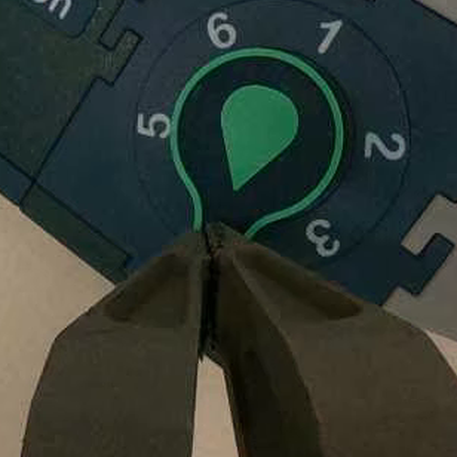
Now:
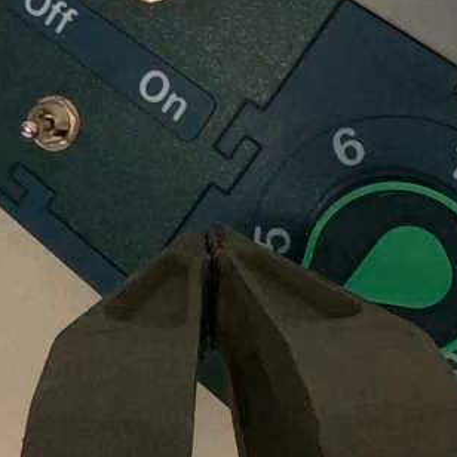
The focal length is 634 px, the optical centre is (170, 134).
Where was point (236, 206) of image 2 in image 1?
[121, 96]
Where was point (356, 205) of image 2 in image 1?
[217, 74]
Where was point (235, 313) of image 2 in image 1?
on the gripper
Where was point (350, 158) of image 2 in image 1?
[223, 41]
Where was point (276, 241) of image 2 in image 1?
[158, 126]
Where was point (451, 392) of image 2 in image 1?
on the gripper
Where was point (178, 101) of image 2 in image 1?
out of view
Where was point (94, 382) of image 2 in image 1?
on the gripper
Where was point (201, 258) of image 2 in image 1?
on the gripper
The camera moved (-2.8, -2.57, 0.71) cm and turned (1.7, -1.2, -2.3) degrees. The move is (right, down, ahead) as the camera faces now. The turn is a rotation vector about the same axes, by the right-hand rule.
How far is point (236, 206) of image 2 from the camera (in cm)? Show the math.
In image 1: (121, 96)
Lens distortion: small
With the camera's turn undone = (121, 96) rotated by (-1.7, 1.2, 2.3) degrees = (136, 113)
Parallax in x = 136 − 236 = -100 px
Pixels from centre = 136 − 170 = -34 px
Depth = (focal length × move right − pixels from centre × move ahead) ÷ parallax = (634 × (-2.8) − (-34) × 0.71) ÷ (-100) = (-1775.2 − (-24.14)) ÷ (-100) = -1751.06 ÷ (-100) = 17.5 cm
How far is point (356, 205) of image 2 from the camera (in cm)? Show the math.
In image 1: (217, 74)
Lens distortion: small
With the camera's turn undone = (217, 74) rotated by (-1.7, 1.2, 2.3) degrees = (232, 95)
Parallax in x = 232 − 356 = -124 px
Pixels from centre = 232 − 170 = 62 px
Depth = (focal length × move right − pixels from centre × move ahead) ÷ parallax = (634 × (-2.8) − 62 × 0.71) ÷ (-124) = (-1775.2 − 44.02) ÷ (-124) = -1819.22 ÷ (-124) = 14.7 cm
